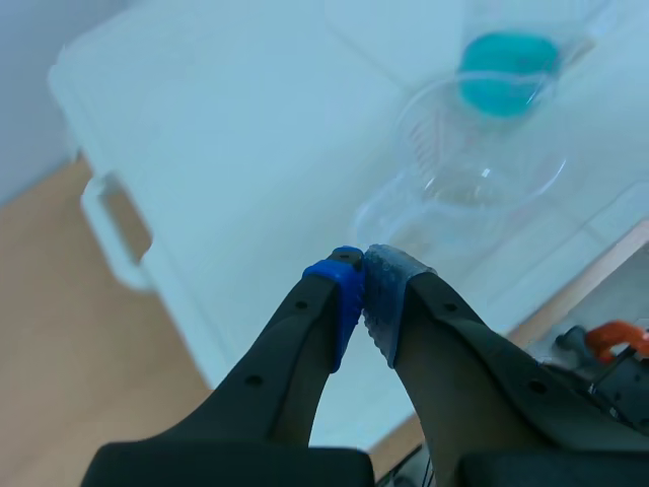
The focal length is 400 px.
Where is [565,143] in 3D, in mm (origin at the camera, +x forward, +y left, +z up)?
(322, -194, 88)

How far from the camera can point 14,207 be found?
668 mm

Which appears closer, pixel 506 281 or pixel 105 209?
pixel 506 281

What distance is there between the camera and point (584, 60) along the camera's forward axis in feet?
1.17

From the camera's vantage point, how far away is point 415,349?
100 mm

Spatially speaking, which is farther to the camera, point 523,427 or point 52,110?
point 52,110

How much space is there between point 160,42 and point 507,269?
0.44 meters

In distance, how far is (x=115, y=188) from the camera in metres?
0.37

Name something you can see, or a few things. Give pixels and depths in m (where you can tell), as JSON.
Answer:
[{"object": "empty beaker", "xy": [477, 167]}, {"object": "blue solution", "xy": [507, 76], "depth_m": 0.304}]

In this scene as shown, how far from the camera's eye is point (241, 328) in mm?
288

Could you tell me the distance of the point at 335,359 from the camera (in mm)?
114

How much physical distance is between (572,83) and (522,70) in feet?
0.25

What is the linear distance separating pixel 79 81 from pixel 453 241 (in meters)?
0.43

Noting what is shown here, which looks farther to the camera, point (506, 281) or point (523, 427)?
point (506, 281)

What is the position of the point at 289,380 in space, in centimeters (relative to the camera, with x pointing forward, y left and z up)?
(7.0, 0.7, -2.3)

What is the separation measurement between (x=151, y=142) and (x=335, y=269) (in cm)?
33.9

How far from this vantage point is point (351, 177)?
13.37 inches

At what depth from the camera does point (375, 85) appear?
0.38m
